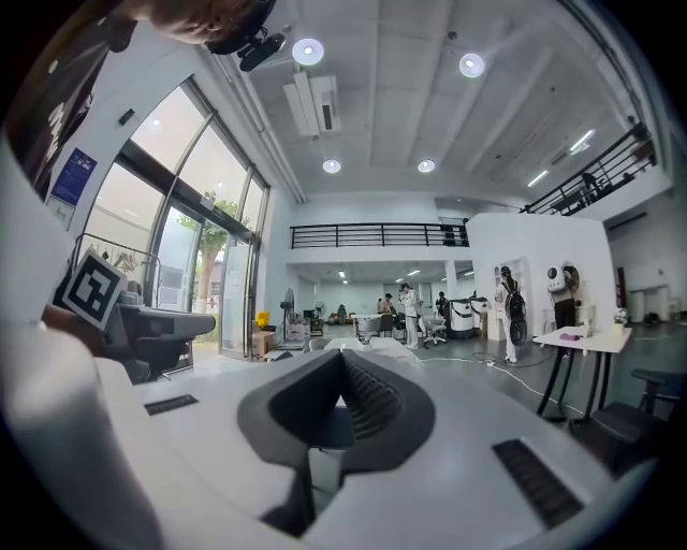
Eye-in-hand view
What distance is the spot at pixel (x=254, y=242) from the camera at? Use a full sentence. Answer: The spot at pixel (x=254, y=242) is at a depth of 2.73 metres.
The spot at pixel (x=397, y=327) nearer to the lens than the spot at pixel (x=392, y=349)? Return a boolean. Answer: False
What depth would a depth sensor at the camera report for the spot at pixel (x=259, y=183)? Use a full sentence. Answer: The distance between the lens and the spot at pixel (x=259, y=183) is 3.75 metres.
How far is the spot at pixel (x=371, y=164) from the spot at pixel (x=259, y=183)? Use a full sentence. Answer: The distance of the spot at pixel (x=371, y=164) from the spot at pixel (x=259, y=183) is about 3.87 metres.
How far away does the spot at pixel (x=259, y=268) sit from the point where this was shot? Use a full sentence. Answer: Seen from the camera, the spot at pixel (x=259, y=268) lies at a depth of 3.67 metres.
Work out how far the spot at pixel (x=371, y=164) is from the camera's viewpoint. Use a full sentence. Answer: The photo places the spot at pixel (x=371, y=164) at a depth of 5.16 metres.
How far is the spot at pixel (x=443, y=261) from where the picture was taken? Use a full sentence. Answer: The distance between the lens and the spot at pixel (x=443, y=261) is 4.58 metres.
